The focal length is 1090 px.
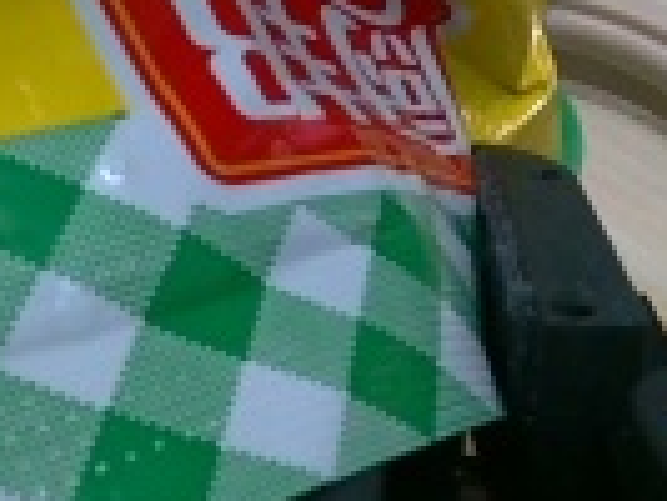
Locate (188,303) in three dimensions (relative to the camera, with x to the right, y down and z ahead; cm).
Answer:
(-0.9, 0.3, 6.9)

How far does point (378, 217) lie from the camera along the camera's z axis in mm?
78

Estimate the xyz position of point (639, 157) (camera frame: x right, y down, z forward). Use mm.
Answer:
(39, -12, 138)

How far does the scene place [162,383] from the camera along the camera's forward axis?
66 mm

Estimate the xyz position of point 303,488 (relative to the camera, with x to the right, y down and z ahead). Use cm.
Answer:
(-0.2, 1.4, 6.5)

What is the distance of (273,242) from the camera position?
7.3 centimetres

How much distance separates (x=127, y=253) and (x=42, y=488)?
0.01 metres

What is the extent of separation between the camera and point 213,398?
66 millimetres

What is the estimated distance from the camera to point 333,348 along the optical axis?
0.07 meters

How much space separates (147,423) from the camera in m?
0.06

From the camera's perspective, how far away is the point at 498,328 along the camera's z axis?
0.08 meters

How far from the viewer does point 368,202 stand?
0.08 m

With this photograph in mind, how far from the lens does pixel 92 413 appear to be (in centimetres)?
6.4

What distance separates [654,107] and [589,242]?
0.180 ft
